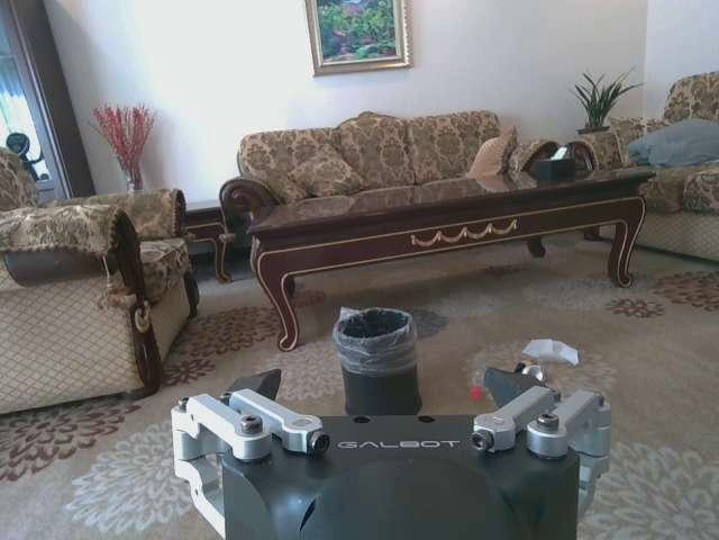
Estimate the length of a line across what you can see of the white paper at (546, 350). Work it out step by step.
Physical span ≈ 16.9 cm
Edges: (525, 348), (578, 353)
Span in the image = √((578 - 525)² + (353 - 348)²) = 53 px
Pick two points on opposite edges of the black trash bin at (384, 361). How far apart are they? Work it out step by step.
Physical span ≈ 19.7 cm
Edges: (341, 364), (414, 359)
Span in the image = √((414 - 341)² + (364 - 359)²) = 73 px
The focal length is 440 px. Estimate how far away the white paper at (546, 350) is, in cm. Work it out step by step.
Depth = focal length · physical span / span in the image = 440 · 16.9 / 53 = 140.3 cm
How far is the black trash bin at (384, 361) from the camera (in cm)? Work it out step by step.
Depth = focal length · physical span / span in the image = 440 · 19.7 / 73 = 118.7 cm
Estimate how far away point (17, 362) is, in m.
1.385
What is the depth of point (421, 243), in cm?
177.6
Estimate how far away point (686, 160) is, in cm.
230.1
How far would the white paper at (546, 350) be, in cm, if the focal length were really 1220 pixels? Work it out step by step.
Depth = focal length · physical span / span in the image = 1220 · 16.9 / 53 = 389.0 cm
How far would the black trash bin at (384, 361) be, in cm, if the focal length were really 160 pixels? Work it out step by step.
Depth = focal length · physical span / span in the image = 160 · 19.7 / 73 = 43.2 cm
